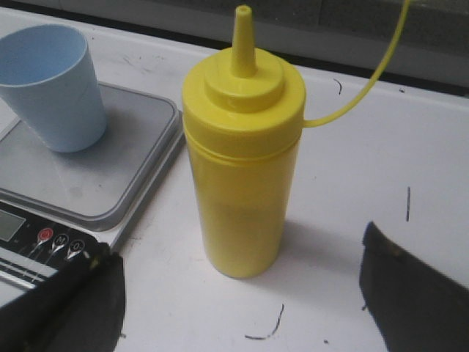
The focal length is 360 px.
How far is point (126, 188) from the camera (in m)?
0.297
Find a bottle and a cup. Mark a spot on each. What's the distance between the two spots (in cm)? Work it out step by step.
Bottle: pixel (245, 94), depth: about 15.8 cm
Cup: pixel (34, 61), depth: about 30.5 cm
Offset in the image plane: about 18.0 cm
Depth offset = 30.5 - 15.8 = 14.7 cm
Distance = sqrt(offset in the image plane^2 + depth offset^2) = sqrt(18.0^2 + 14.7^2) = 23.2 cm
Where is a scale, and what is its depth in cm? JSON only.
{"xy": [67, 202], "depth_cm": 29.4}
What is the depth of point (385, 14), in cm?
37.0
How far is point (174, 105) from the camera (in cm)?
35.8
